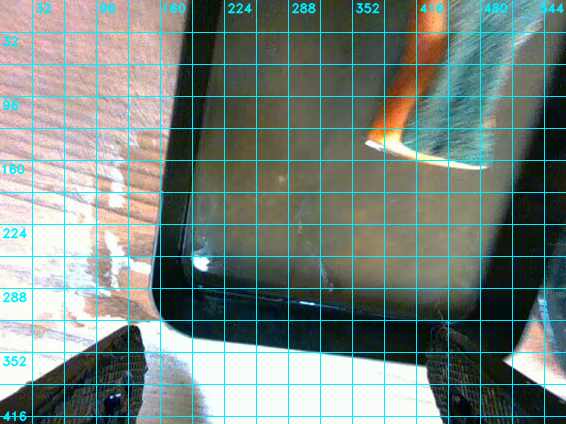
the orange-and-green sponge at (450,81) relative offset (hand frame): right 7.2 centimetres; up 5.0 centimetres; forward 10.5 centimetres
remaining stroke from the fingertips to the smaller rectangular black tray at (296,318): 8.8 centimetres
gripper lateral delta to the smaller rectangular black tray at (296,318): right 0.6 centimetres
